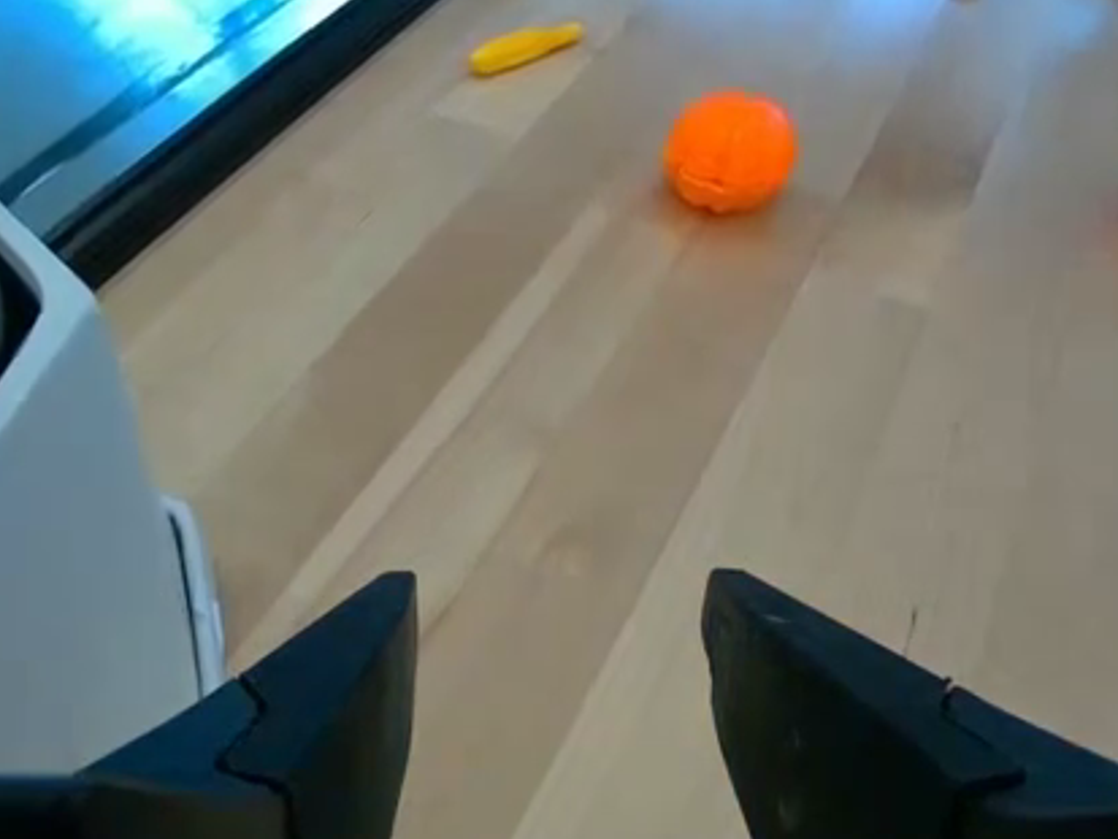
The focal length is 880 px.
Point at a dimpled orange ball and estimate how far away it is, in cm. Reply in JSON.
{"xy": [729, 155], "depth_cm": 34.8}
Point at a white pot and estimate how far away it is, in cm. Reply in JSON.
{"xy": [4, 648], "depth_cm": 14.1}
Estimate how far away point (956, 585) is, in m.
0.262
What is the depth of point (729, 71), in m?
0.427
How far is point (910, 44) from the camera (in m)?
0.439
